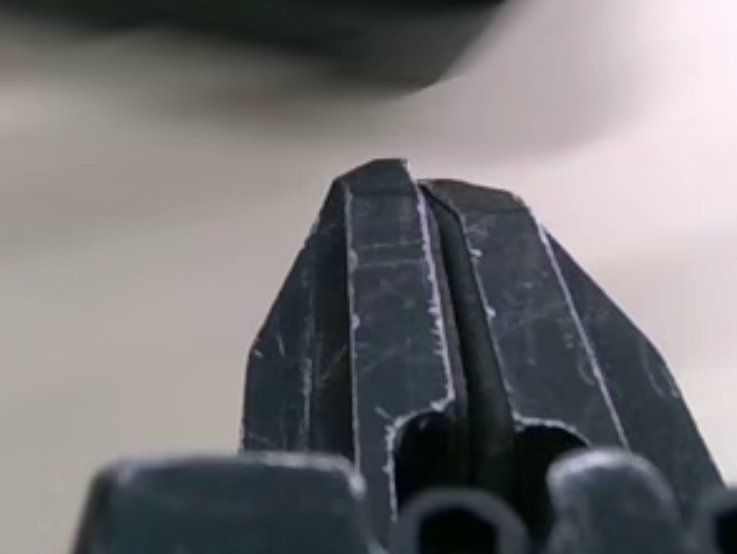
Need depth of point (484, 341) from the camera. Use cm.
6.8 cm

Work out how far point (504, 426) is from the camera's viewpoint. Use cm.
6.3 cm

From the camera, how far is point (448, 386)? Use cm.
6.4 cm

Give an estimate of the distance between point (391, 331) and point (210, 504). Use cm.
2.3 cm

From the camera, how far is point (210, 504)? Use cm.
4.8 cm

